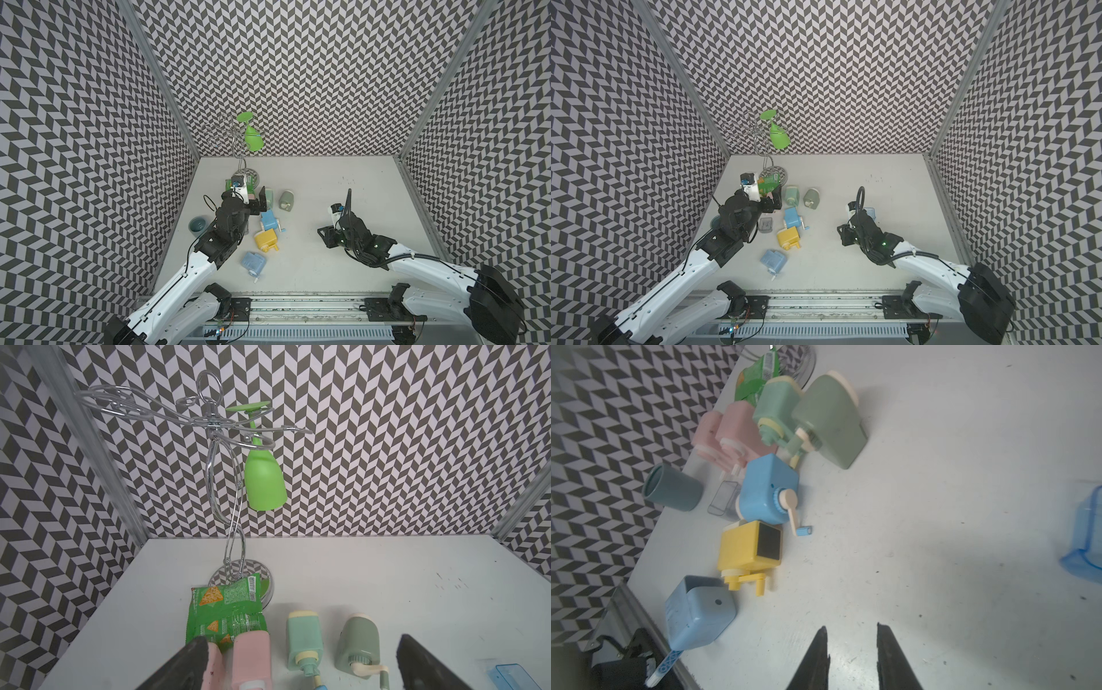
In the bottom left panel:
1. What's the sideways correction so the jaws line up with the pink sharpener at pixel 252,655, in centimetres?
That's 5.7 cm left.
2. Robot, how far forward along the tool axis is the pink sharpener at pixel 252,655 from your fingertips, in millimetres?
104 mm or so.
